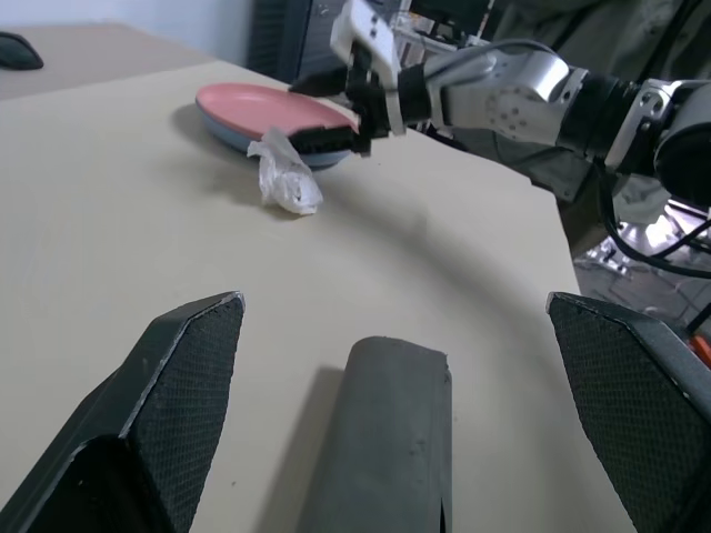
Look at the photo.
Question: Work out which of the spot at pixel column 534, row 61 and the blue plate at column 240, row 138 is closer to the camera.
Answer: spot at pixel column 534, row 61

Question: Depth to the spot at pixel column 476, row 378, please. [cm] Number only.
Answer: 29.7

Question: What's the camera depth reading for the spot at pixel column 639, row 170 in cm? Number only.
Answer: 32.8

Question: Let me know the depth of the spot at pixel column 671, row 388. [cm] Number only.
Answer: 6.2

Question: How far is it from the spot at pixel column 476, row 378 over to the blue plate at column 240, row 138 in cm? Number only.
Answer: 33.3

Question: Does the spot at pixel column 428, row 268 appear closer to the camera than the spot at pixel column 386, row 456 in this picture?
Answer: no

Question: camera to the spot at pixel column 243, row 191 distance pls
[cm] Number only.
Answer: 41.3

